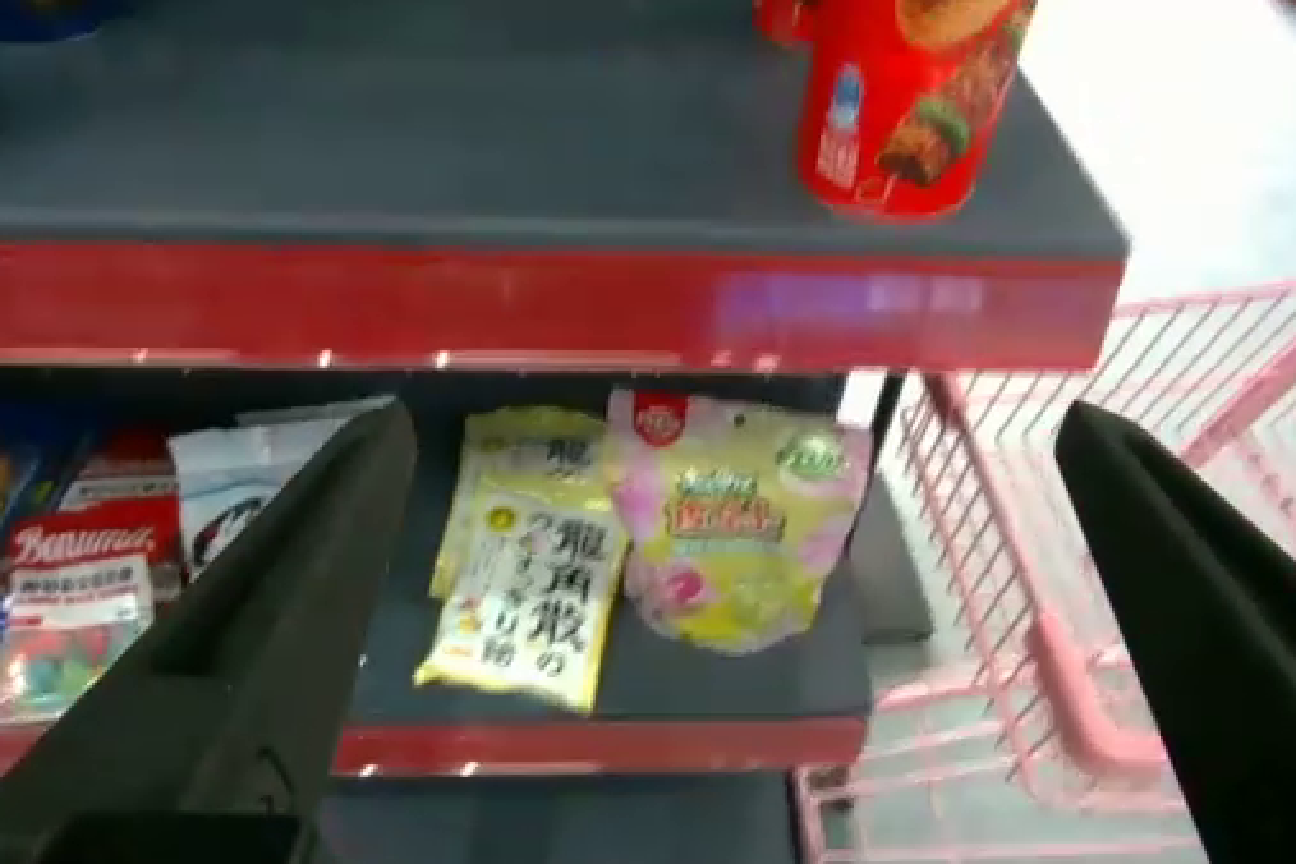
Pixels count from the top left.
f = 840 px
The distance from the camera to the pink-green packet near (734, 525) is 560 millimetres.
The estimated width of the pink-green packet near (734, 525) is 153 millimetres.
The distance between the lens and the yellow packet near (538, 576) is 646 millimetres.
